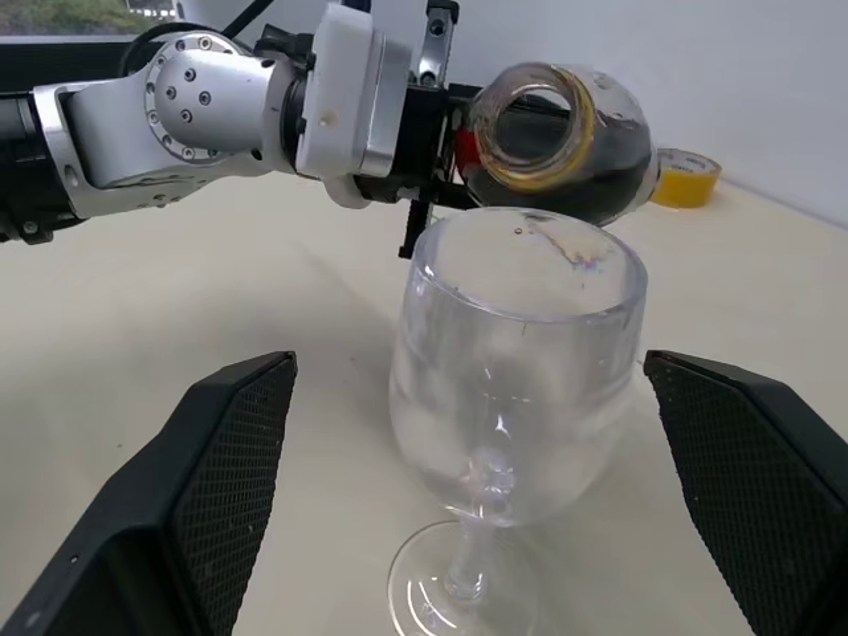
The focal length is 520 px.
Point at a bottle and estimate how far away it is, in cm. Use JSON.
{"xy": [578, 113], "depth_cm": 15.2}
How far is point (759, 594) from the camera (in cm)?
7.0
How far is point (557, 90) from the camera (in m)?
0.156
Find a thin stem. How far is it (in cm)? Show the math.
Pixel: (467, 575)
Edge pixels: (455, 557), (486, 564)
Apparent size = √((486 - 455)² + (564 - 557)²) = 32 px
Real size ≈ 1.5 cm
Distance = focal length · real size / apparent size = 520 · 1.5 / 32 = 24.4 cm
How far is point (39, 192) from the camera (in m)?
0.235
